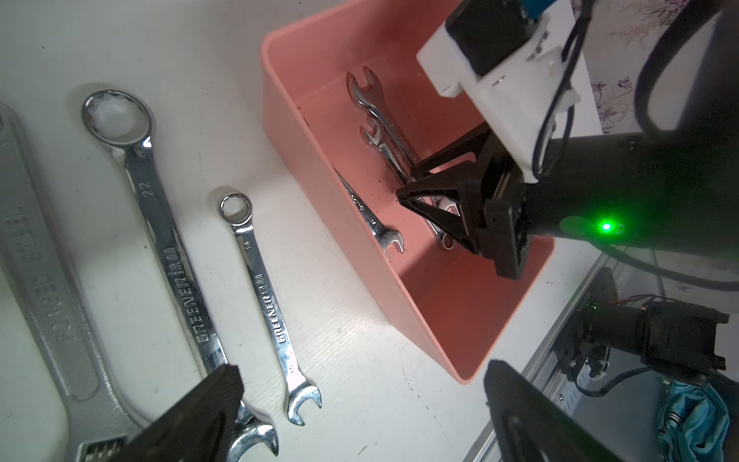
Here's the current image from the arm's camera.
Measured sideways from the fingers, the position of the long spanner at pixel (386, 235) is 0.8 inches right.
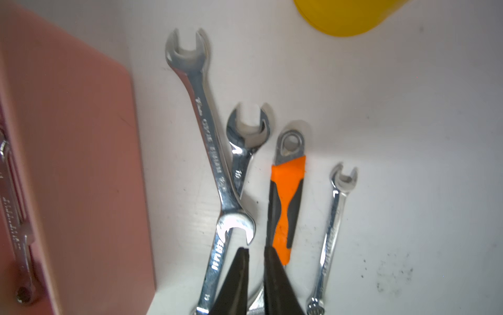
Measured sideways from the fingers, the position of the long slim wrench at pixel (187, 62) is 2.1 inches left.
